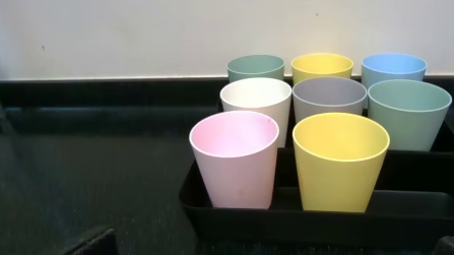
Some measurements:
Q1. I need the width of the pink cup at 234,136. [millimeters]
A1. 64 millimetres

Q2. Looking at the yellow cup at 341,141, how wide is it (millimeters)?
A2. 62 millimetres

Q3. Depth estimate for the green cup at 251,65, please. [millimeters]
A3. 457 millimetres

